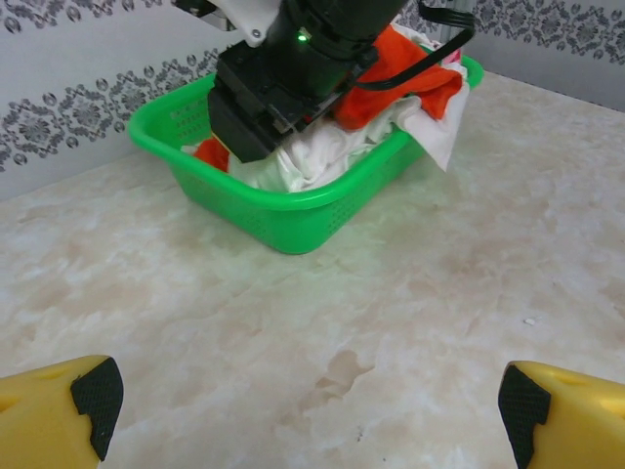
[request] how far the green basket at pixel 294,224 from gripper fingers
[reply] 0.244 m
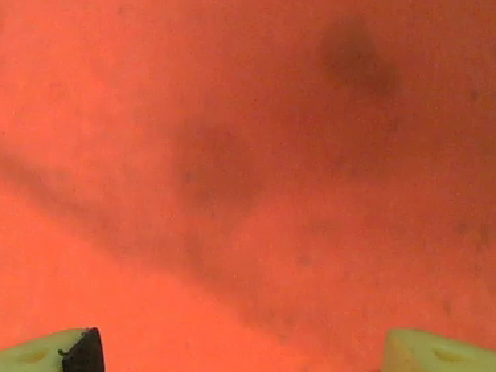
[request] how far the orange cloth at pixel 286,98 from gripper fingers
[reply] 0.098 m
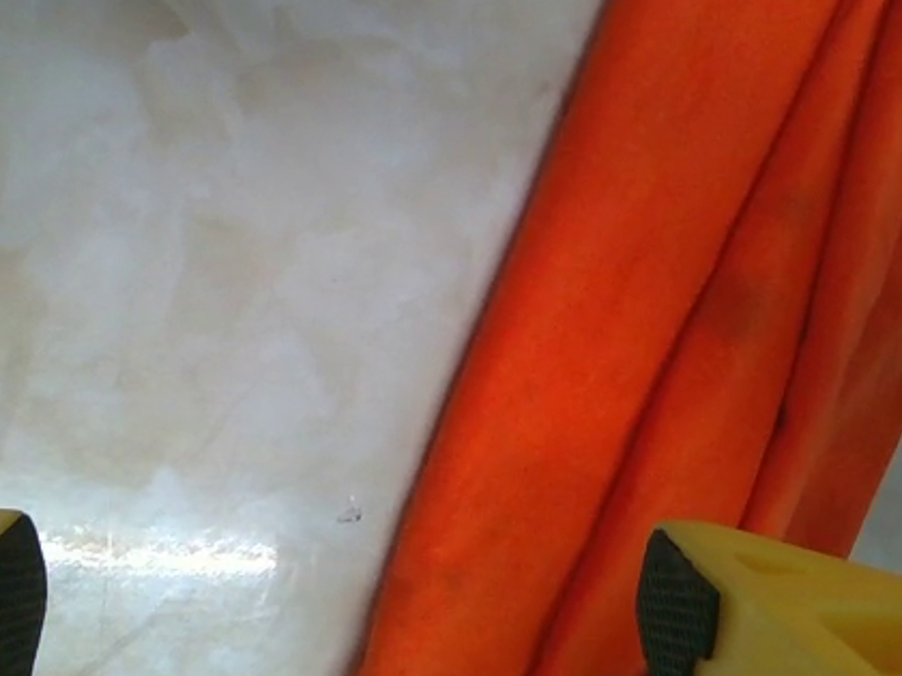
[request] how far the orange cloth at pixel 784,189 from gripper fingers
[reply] 0.174 m
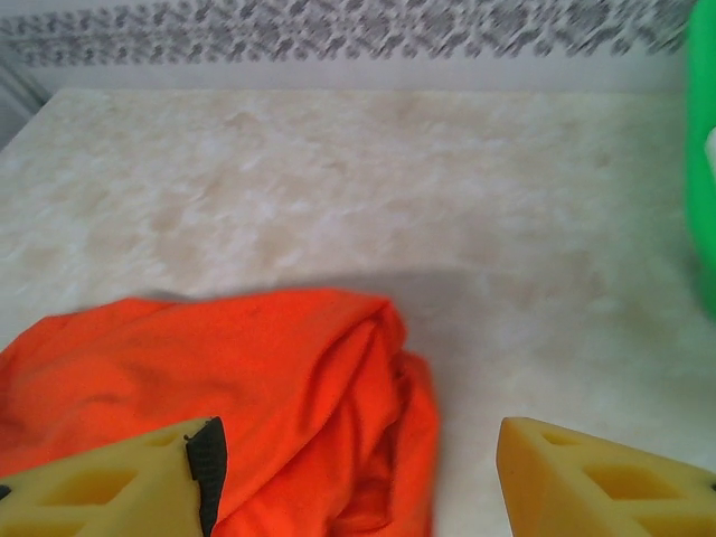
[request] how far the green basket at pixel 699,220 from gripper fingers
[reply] 0.201 m
